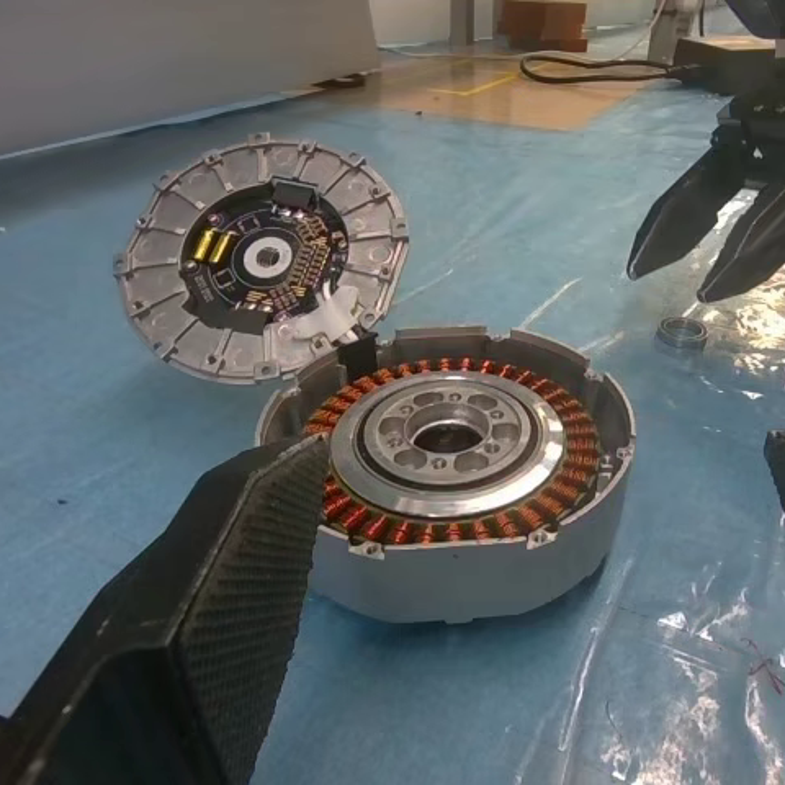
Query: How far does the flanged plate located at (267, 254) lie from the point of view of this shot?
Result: ~8.3 inches
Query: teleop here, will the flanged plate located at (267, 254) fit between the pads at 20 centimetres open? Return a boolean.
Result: true
